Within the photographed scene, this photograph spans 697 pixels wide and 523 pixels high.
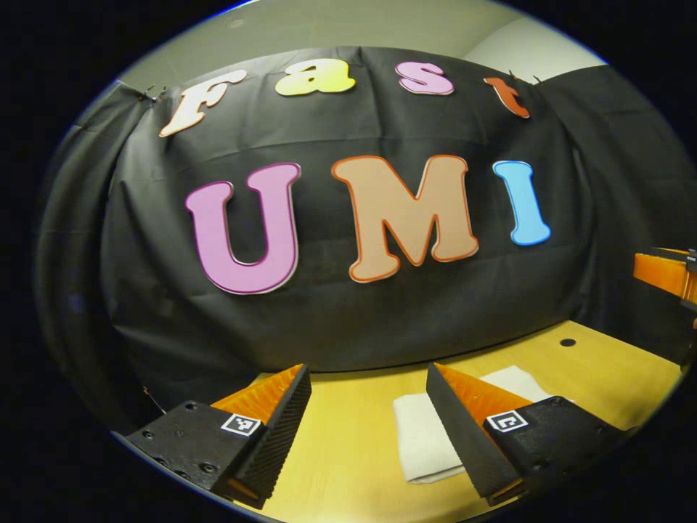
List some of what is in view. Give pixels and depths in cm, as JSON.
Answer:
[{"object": "light wooden counter", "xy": [363, 428], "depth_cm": 32.0}, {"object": "black cloth", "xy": [356, 319], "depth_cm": 37.7}]

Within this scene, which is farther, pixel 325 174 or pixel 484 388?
pixel 325 174

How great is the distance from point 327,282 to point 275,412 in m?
0.287

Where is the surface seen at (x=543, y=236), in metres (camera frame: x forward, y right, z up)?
(0.340, 0.385, 0.060)

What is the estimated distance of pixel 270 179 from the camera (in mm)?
312

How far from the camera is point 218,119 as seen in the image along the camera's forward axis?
0.290 m

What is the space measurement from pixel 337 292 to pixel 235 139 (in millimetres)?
338

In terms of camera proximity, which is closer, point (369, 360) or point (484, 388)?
point (484, 388)

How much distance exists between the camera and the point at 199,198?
1.020 ft

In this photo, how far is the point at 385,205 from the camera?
0.320 meters

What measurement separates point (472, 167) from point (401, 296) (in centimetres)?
27.9

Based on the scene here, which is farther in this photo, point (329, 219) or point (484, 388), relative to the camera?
point (329, 219)

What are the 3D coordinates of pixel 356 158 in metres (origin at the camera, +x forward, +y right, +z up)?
(0.310, 0.009, 0.171)

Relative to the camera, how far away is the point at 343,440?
29.7 centimetres

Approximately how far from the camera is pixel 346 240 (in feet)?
1.124

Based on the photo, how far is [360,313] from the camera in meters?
0.373

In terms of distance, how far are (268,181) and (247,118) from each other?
0.150 meters

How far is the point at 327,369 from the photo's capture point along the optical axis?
1.350 ft
